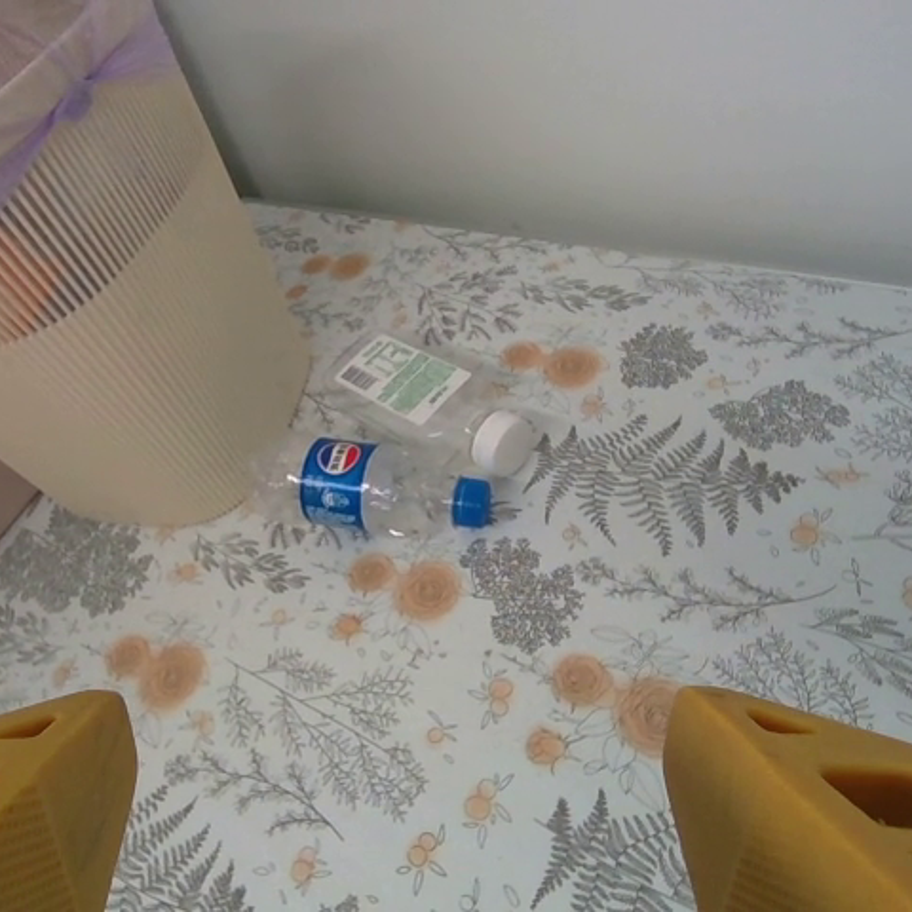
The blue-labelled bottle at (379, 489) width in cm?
5.5 centimetres
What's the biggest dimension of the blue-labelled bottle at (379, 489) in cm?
15.2 centimetres
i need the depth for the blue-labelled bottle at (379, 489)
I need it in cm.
45.1 centimetres
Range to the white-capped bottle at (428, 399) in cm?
49.7 centimetres
